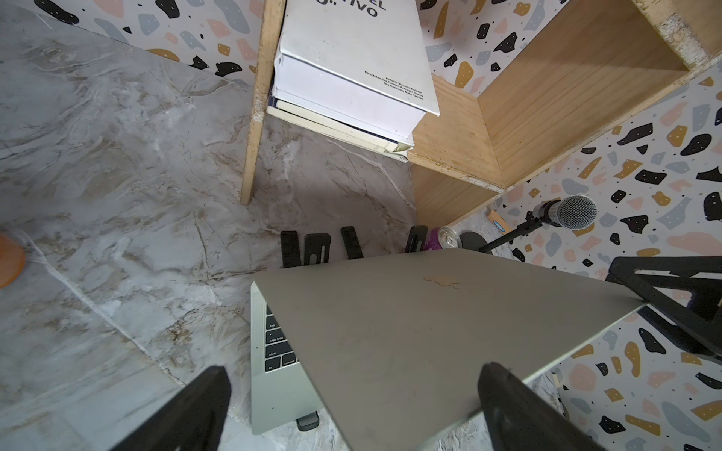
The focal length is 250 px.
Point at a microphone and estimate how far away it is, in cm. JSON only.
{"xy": [572, 213], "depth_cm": 39.0}
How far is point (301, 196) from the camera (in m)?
0.483
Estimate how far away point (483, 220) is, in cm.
71.5
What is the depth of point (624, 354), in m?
0.545
